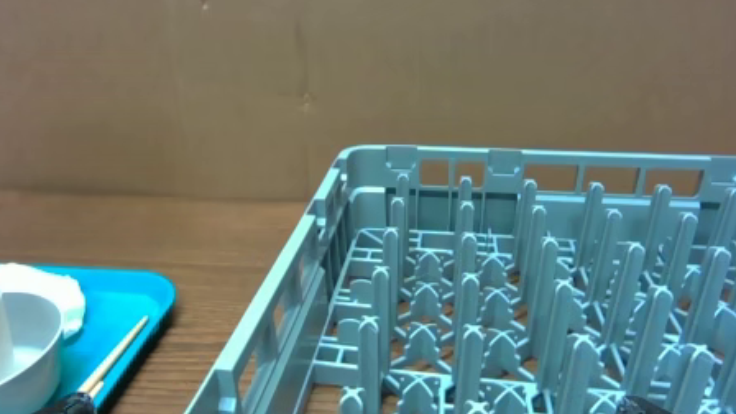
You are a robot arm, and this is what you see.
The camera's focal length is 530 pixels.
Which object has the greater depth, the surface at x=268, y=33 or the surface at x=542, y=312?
The surface at x=268, y=33
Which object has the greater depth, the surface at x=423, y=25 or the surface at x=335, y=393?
The surface at x=423, y=25
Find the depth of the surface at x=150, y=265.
About 20.1 in
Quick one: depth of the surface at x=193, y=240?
About 21.9 in
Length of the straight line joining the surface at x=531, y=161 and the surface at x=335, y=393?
About 10.7 in
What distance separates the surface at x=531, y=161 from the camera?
About 19.0 in
